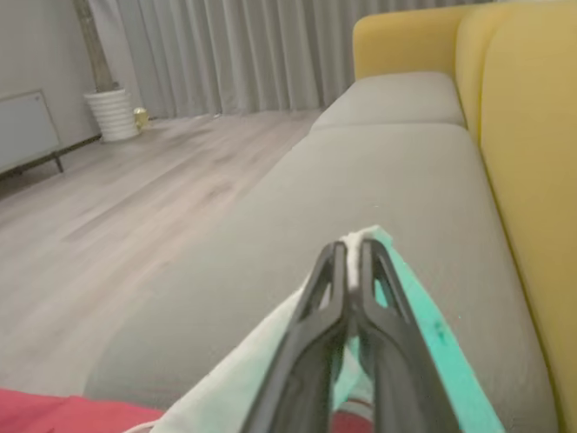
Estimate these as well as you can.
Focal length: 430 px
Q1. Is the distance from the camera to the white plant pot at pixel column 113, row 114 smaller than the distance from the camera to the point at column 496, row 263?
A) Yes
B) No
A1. B

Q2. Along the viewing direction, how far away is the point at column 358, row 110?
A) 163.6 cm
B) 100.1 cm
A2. A

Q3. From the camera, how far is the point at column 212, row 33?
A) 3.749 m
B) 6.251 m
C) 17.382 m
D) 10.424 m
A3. A

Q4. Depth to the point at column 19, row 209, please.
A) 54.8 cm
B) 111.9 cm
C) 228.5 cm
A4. C

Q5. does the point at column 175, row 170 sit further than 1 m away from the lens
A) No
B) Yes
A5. B

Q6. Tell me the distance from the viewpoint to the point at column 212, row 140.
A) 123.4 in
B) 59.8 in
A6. A

